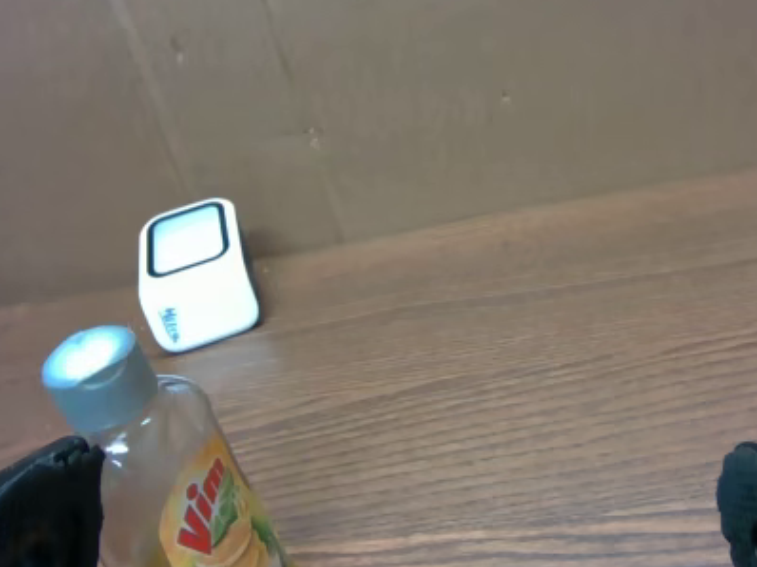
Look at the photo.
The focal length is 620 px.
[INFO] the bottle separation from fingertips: 167 millimetres
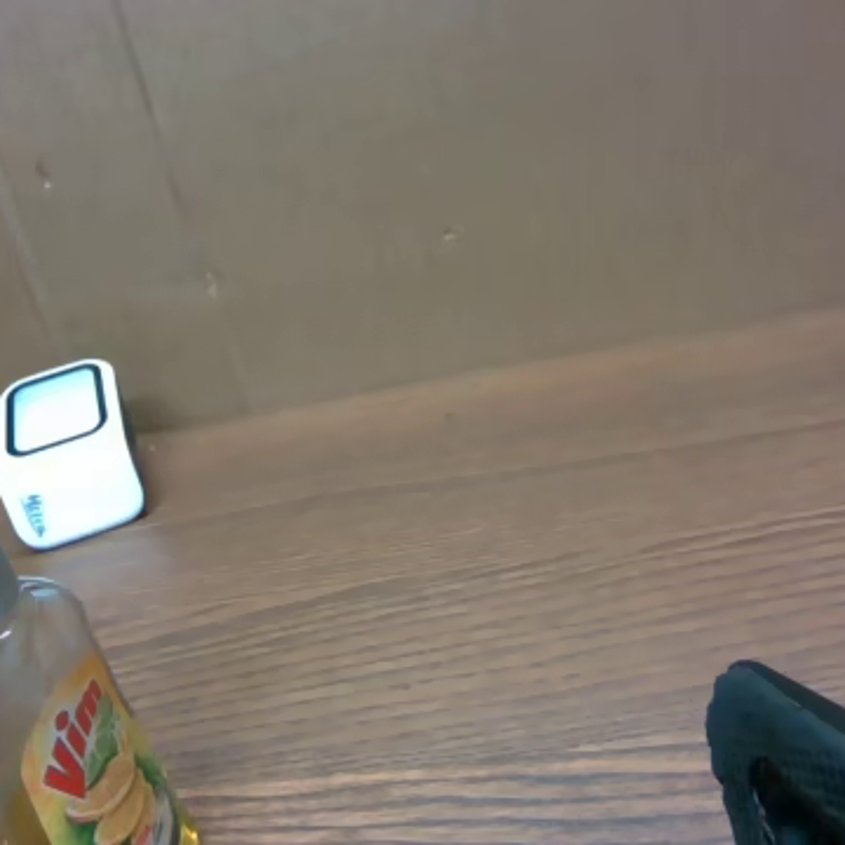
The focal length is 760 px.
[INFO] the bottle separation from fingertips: 166 millimetres
